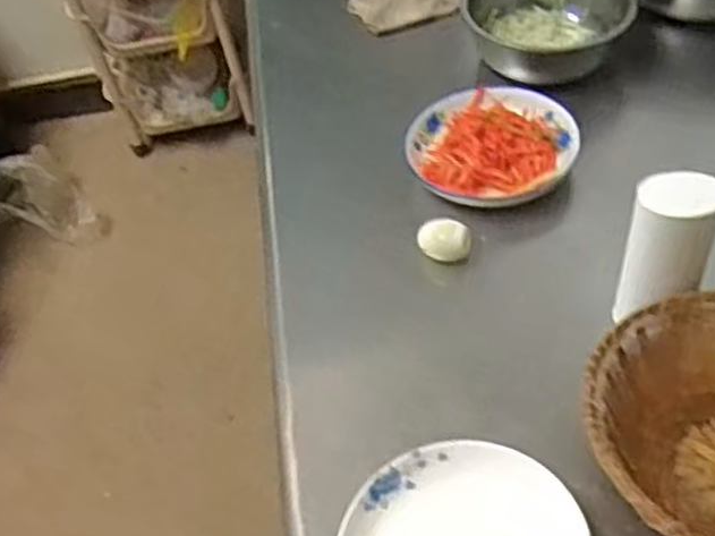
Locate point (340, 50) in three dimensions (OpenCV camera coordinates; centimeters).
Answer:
(-2.0, -28.3, 109.3)

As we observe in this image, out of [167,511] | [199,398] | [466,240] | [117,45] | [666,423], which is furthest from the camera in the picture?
[117,45]

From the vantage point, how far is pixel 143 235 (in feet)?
6.968

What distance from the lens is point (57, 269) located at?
80.54 inches

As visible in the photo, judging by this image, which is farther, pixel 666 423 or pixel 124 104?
pixel 124 104

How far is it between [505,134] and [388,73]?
0.246m

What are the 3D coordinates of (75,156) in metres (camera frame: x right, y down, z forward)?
(-0.778, -0.308, 2.393)

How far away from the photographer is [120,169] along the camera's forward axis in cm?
235.8

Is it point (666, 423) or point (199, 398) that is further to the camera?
point (199, 398)

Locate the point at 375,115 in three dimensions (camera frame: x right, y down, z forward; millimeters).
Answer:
(25, -190, 1037)

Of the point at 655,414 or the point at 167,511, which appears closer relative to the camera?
the point at 655,414

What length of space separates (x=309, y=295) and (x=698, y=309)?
43.4cm

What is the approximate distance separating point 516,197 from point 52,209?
5.123ft

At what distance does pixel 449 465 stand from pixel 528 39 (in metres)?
0.605

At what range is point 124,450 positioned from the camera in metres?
1.709

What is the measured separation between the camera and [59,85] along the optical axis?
2.319 m

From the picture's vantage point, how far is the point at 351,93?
1.053m

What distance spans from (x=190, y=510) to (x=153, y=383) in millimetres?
350

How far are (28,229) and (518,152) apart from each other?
157.1 cm

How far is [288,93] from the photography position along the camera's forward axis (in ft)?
3.447

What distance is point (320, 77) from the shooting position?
42.02 inches

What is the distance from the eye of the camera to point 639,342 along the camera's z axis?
0.663 m

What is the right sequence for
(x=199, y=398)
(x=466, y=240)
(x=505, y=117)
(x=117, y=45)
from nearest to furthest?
(x=466, y=240)
(x=505, y=117)
(x=199, y=398)
(x=117, y=45)
